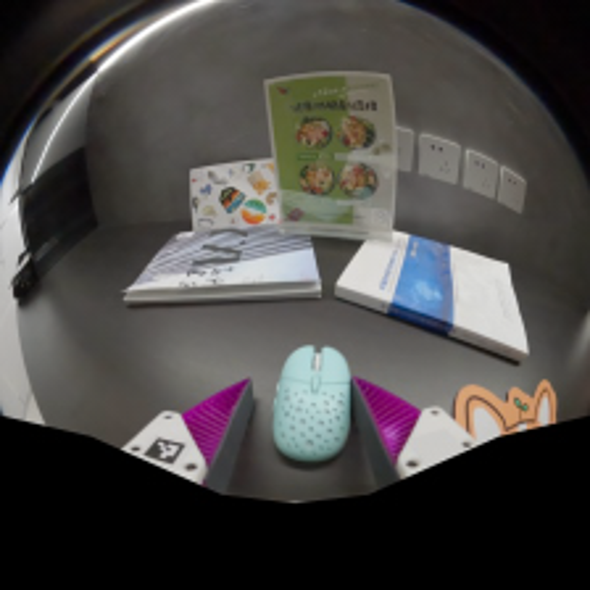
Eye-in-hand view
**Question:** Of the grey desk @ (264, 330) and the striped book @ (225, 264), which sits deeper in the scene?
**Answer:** The striped book

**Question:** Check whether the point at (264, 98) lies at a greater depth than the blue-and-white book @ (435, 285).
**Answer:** Yes

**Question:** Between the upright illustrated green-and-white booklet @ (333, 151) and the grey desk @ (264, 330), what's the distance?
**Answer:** About 11.8 inches

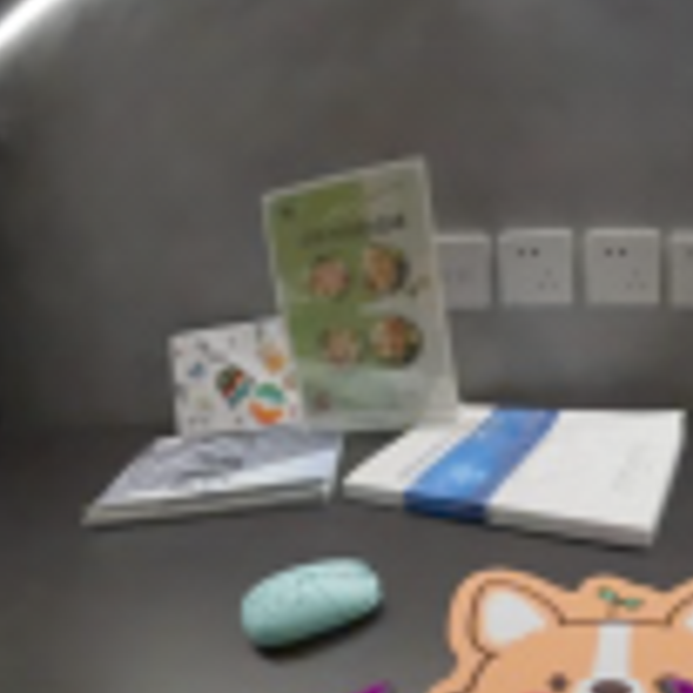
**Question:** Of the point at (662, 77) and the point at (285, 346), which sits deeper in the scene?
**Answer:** The point at (285, 346)

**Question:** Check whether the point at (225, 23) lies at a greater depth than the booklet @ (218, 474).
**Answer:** Yes

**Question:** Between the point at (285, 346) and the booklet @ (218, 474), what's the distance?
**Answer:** About 8.8 inches

